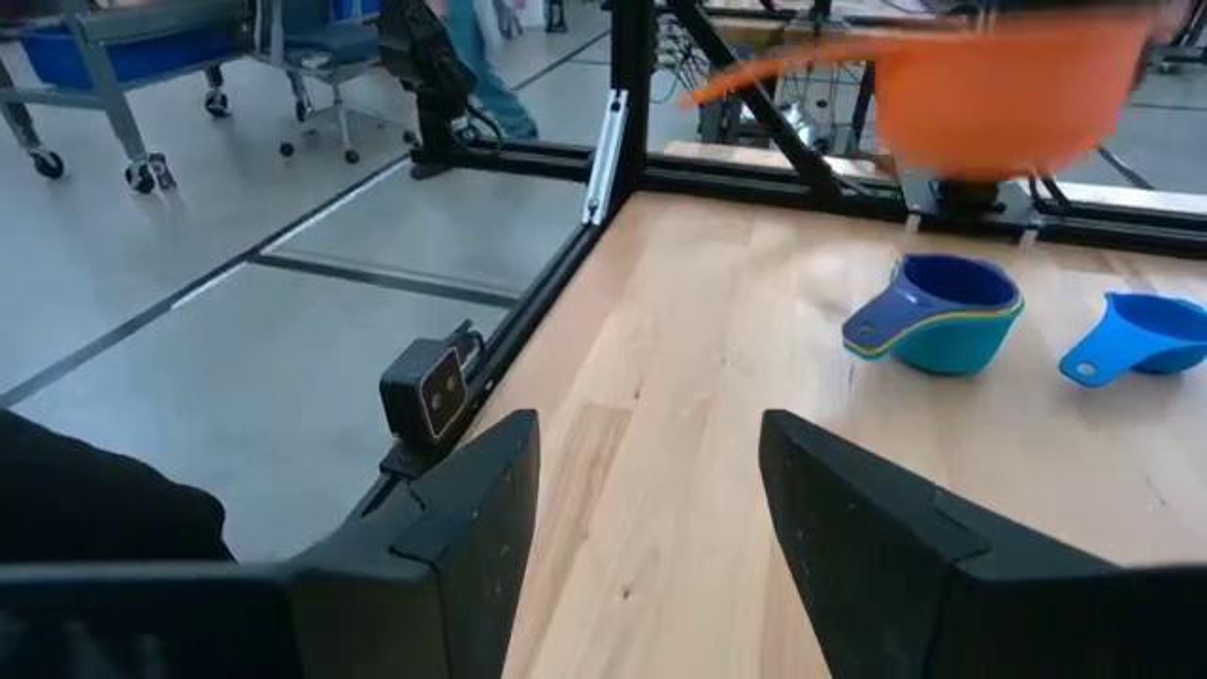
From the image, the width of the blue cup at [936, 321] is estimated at 9.2 cm.
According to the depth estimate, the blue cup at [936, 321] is 39.8 cm from the camera.
